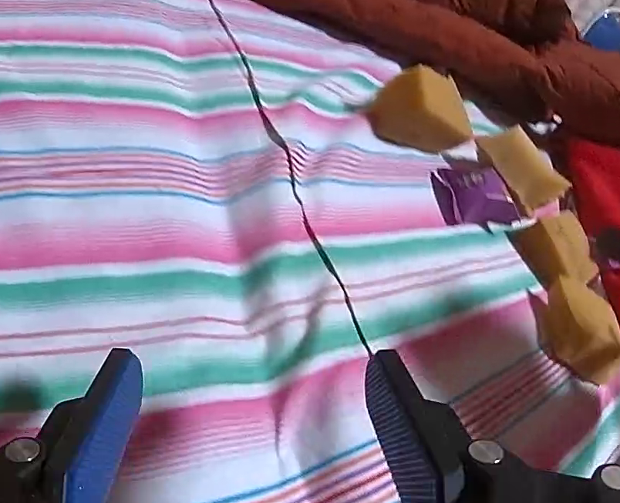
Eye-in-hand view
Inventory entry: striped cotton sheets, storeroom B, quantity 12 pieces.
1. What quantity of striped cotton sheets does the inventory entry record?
The inventory entry records a quantity of 12 pieces.
2. What is the distance between the brown garment @ column 456, row 18 and the surface at column 44, row 352, measured point to point?
48.9 centimeters
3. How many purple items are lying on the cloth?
There is one purple item on the cloth.
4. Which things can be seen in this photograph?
The photograph shows a striped cloth, a dark cord, several tan or yellowish block-like objects, a purple packet, brown and red fabric, and the two jaws of a gripper.
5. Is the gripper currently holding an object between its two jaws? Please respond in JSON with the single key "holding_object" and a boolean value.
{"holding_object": false}
